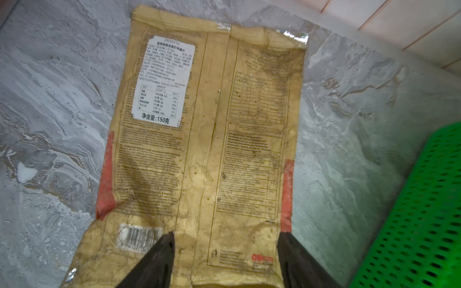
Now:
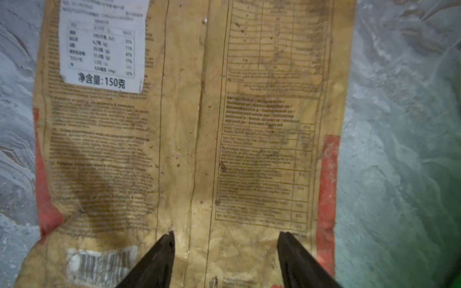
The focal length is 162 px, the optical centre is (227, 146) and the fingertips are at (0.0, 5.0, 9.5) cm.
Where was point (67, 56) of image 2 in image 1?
[137, 103]
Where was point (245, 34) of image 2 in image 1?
[240, 98]
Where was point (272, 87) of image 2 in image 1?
[255, 129]
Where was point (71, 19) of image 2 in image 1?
[143, 83]
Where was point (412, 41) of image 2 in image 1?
[335, 109]
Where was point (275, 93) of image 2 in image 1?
[257, 133]
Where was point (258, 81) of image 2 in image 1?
[247, 125]
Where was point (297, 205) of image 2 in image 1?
[269, 202]
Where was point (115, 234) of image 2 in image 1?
[150, 216]
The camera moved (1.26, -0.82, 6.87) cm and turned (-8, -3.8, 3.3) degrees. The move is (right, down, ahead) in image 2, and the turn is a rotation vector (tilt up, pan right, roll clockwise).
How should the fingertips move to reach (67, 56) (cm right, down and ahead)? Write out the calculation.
Match in image 1: (137, 103)
Lens distortion: small
Corrected for the turn = (137, 103) rotated by (8, 3.8, -3.3) degrees = (144, 85)
Parallax in x = 144 - 67 = 77 px
Pixels from centre = 144 - 227 = -83 px
Depth = (focal length * move right - pixels from centre * move ahead) / parallax = (162 * 1.26 - (-83) * 6.87) / 77 = (204.12 - (-570.21)) / 77 = 774.33 / 77 = 10.1 cm
Right of the camera: about -10.0 cm
Down from the camera: about -5.3 cm
From the fingertips = (right, down, depth) - fingertips = (-10.0, -5.3, 10.1) - (0.0, 5.0, 9.5) = (-10.0, -10.3, 0.6) cm
Is that point where the fingertips would close? no
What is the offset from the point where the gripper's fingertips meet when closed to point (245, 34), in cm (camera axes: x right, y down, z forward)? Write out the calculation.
Match in image 1: (240, 98)
Lens distortion: small
Corrected for the turn = (240, 98) rotated by (8, 3.8, -3.3) degrees = (248, 71)
Parallax in y = 71 - 34 = 37 px
Pixels from centre = 71 - 146 = -75 px
Depth = (focal length * move down - pixels from centre * move ahead) / parallax = (162 * (-0.82) - (-75) * 6.87) / 37 = (-132.84 - (-515.25)) / 37 = 382.41 / 37 = 10.3 cm
Right of the camera: about 1.2 cm
Down from the camera: about -6.7 cm
From the fingertips = (right, down, depth) - fingertips = (1.2, -6.7, 10.3) - (0.0, 5.0, 9.5) = (1.2, -11.7, 0.8) cm
Is that point where the fingertips would close? no
